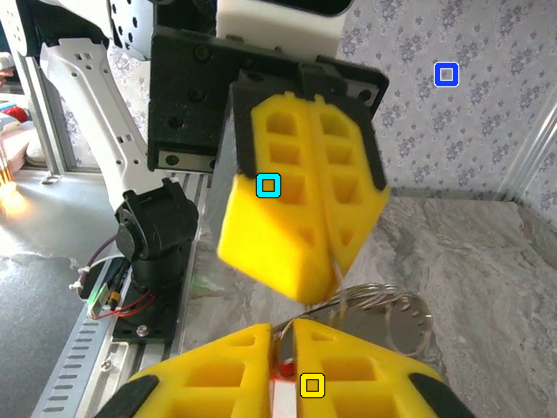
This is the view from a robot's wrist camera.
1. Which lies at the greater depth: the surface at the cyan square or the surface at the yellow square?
the surface at the cyan square
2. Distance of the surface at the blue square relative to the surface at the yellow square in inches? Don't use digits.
twenty-nine inches
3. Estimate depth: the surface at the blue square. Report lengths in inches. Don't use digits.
twenty-six inches
